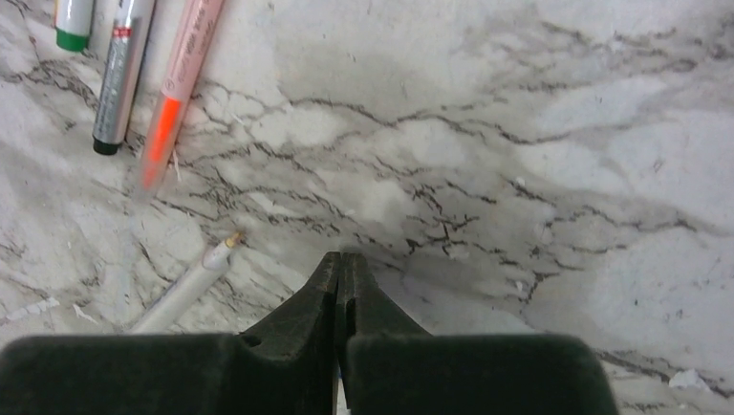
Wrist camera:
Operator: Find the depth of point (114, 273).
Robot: 20.4 centimetres
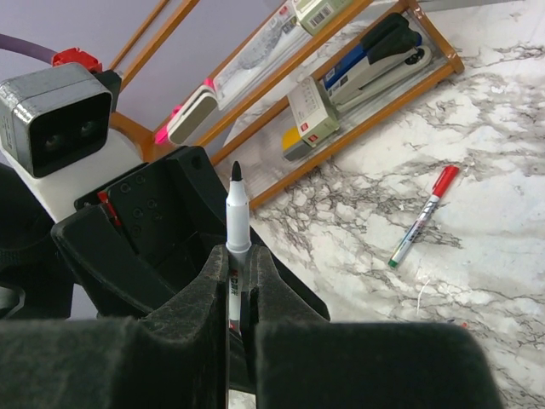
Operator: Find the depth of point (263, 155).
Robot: 71.0 centimetres
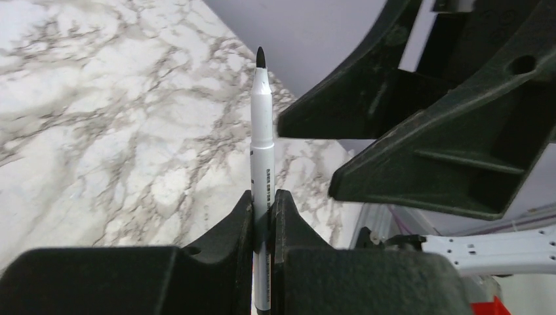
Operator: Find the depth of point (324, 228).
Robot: 56.1 centimetres
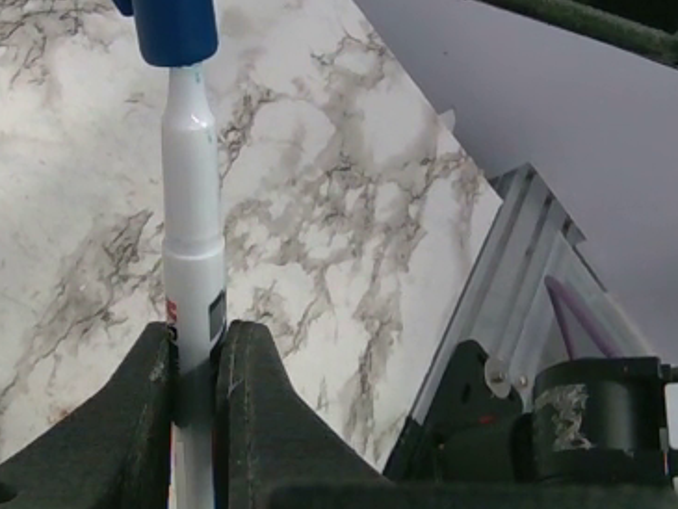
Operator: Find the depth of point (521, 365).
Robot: 62.6 centimetres
